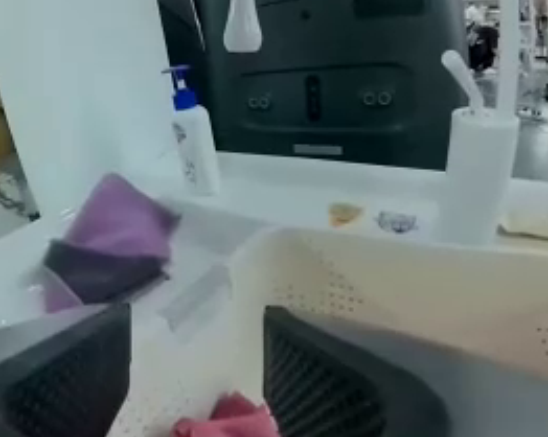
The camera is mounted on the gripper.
**Question:** Find the distance between point (408, 312) and the camera.
A) 29.3 cm
B) 42.5 cm
**Answer:** A

**Question:** How far back from the lens is point (448, 272)?
A) 26.5 cm
B) 55.7 cm
**Answer:** A

**Question:** At what distance from the camera does point (442, 107) appear?
A) 90.9 cm
B) 52.5 cm
**Answer:** B

**Question:** Next: point (61, 11) or point (155, 385), which is closer to the camera?
A) point (155, 385)
B) point (61, 11)
**Answer:** A

**Question:** I want to know how far point (341, 120) is from the camera.
A) 35.4 cm
B) 58.0 cm
**Answer:** B

**Question:** What is the direct line distance between point (442, 107) and point (448, 272)?
A) 74.2 cm
B) 144.9 cm
C) 19.5 cm
D) 38.0 cm
**Answer:** D

**Question:** Say the depth of point (132, 42).
A) 86.2 cm
B) 182.3 cm
C) 19.2 cm
D) 40.7 cm
**Answer:** D

**Question:** How far is it from point (408, 312) over to point (155, 385)?
A) 39.3 cm
B) 69.7 cm
C) 22.2 cm
D) 12.5 cm
**Answer:** C

